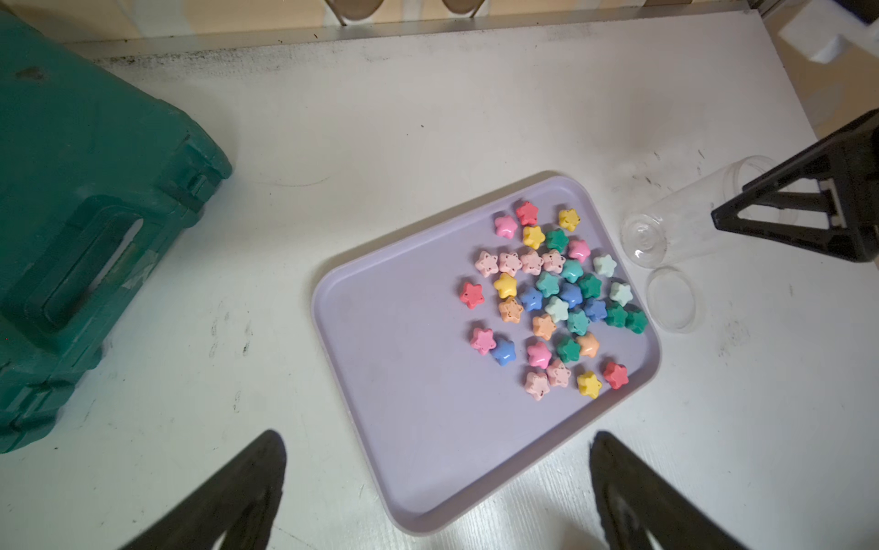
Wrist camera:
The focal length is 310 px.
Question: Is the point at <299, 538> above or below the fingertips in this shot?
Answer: Below.

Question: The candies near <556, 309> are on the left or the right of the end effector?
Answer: Right.

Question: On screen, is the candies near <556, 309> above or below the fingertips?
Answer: Above.

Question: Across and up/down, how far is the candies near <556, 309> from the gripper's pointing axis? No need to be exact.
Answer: Right 12 centimetres / down 8 centimetres.

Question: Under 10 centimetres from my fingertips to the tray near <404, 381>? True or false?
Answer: False.

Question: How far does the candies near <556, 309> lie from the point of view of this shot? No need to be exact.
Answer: 30 centimetres.

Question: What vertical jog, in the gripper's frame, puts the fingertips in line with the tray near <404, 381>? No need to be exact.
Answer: Down 12 centimetres.

